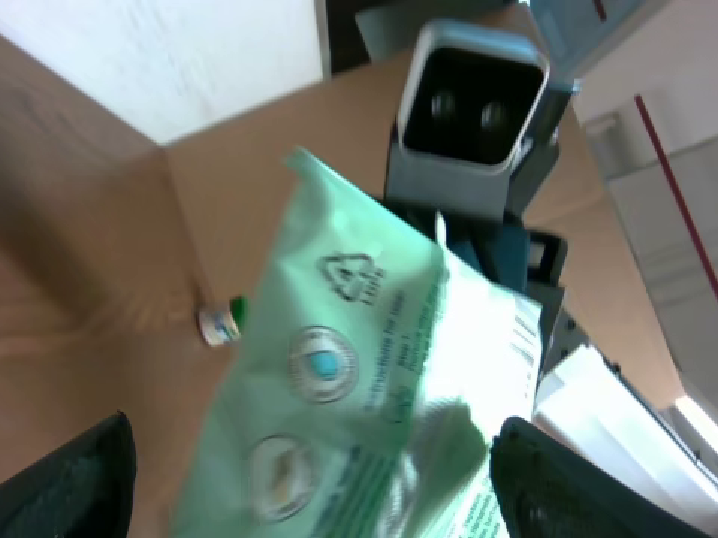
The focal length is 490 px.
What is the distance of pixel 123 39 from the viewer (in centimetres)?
56.9

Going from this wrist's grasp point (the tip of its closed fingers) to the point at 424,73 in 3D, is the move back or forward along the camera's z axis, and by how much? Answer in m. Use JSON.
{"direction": "forward", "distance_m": 0.073}

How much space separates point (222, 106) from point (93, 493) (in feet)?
2.64

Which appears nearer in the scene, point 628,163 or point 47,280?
point 47,280

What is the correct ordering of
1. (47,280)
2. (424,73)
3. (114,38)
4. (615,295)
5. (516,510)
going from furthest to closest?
(615,295) → (114,38) → (47,280) → (424,73) → (516,510)

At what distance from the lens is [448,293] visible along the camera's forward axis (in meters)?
0.10

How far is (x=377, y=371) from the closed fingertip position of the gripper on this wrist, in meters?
0.02

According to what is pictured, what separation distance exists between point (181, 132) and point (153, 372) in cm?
45.0

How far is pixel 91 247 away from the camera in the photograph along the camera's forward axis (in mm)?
509

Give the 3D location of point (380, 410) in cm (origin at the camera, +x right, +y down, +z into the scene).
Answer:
(0.4, 2.8, 9.7)

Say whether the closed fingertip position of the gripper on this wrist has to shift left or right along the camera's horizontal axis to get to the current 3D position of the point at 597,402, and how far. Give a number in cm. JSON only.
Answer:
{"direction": "right", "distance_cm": 15.2}

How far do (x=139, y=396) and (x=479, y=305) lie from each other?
47.1 cm

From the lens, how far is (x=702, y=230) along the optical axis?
229.1 centimetres

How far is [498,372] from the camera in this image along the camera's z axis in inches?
4.30

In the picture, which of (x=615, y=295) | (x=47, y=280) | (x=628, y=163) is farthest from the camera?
(x=628, y=163)

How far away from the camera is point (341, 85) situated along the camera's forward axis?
0.83 meters

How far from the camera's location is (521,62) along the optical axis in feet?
0.53

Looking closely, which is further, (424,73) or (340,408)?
(424,73)

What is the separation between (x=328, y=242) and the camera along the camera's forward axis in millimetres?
106

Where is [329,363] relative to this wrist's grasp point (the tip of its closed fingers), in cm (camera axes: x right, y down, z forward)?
(0.4, -1.4, 0.4)

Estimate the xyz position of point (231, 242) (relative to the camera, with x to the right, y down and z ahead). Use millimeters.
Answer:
(-219, -44, 812)

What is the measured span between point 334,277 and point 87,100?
70.5 cm

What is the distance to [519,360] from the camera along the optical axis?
4.48 inches

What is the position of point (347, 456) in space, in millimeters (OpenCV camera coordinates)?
(-2, 36, 94)

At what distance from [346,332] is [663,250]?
2.62 m

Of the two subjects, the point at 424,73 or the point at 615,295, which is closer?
the point at 424,73

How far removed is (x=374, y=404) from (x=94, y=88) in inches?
27.14
